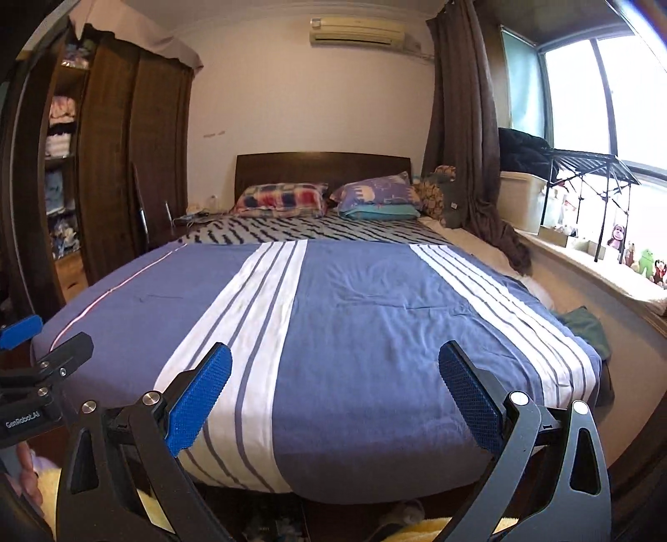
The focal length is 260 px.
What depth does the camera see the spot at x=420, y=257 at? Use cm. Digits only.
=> 94.9
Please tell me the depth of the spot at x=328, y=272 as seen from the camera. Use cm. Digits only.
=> 75.5
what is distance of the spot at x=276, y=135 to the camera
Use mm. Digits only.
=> 1903
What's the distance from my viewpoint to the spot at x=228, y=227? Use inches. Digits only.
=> 56.1
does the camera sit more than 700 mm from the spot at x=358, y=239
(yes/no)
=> Yes
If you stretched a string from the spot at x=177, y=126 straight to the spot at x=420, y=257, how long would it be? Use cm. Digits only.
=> 225.9
